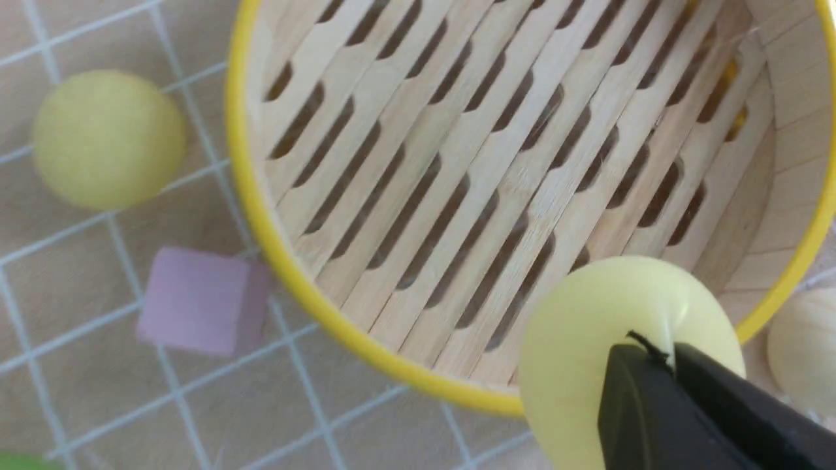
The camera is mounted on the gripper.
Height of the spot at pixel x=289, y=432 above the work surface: 0.0 inches
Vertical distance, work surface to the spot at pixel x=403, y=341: 1.1 inches
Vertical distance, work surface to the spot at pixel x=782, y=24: 1.8 inches
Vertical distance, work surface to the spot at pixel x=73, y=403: 0.0 inches
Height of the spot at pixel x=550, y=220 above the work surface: 1.1 inches
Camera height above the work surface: 10.0 inches
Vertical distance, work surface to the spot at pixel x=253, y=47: 2.6 inches
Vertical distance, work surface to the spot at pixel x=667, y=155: 1.1 inches
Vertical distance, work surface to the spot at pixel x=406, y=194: 1.1 inches
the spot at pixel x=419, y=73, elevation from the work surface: 1.1 inches
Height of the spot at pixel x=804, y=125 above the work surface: 1.9 inches
